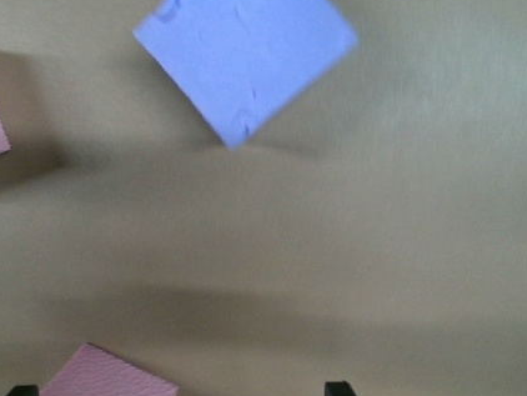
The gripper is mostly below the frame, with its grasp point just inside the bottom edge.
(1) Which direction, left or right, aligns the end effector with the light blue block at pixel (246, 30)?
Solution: right
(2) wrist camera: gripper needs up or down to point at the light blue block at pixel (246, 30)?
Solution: up
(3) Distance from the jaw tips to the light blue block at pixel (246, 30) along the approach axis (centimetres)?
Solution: 2.9
